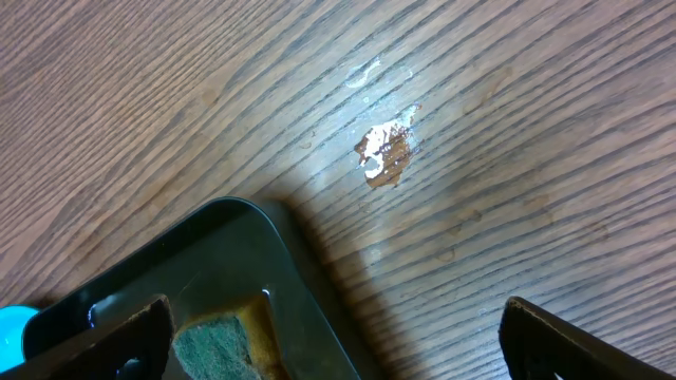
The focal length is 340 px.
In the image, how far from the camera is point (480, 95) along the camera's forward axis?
0.166m

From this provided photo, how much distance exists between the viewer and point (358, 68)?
0.583 ft

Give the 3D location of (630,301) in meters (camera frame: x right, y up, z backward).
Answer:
(0.141, -0.054, -0.162)

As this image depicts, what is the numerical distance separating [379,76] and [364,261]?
99 millimetres

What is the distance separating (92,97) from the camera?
0.720ft

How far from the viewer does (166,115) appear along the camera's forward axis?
0.208 m

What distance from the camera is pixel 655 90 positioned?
14.9 centimetres

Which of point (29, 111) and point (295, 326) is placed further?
point (29, 111)

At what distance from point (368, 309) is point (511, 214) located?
92 mm

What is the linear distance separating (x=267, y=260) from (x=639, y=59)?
0.671 feet

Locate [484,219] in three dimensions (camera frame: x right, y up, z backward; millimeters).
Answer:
(75, -15, -172)

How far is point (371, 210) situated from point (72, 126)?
0.206 metres

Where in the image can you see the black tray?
[269,226]

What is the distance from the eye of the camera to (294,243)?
0.174m

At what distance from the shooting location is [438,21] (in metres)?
0.166

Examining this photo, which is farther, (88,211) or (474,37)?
(88,211)

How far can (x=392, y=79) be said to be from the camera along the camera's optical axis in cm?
17.5
